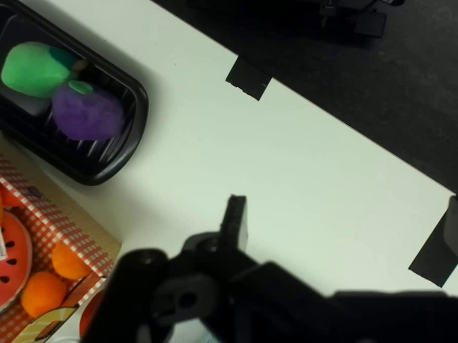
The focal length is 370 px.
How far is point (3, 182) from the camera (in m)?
0.40
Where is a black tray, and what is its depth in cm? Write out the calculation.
Location: (4, 25)
Edge pixels: (15, 139), (80, 42)
Apparent span = √((80 − 15)² + (139 − 42)²) = 117 px
Actual span ≈ 14.8 cm
Depth = focal length × actual span ÷ apparent span = 370 × 14.8 ÷ 117 = 46.8 cm
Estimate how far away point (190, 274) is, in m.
0.11
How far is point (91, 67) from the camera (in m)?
0.45
